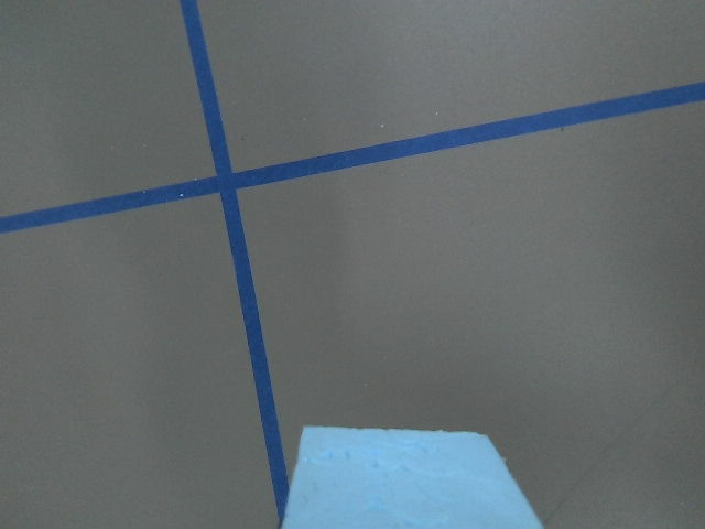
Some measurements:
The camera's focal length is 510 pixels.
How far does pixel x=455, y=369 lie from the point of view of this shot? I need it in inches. That's 12.0 in.
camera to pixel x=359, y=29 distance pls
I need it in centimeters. It's about 29.5 cm away.
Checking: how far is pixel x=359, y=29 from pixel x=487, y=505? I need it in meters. Roughly 0.268 m.
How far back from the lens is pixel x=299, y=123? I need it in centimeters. Approximately 30.1 cm.
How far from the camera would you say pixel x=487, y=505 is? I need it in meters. Maybe 0.101 m.
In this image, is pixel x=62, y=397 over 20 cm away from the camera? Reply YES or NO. YES
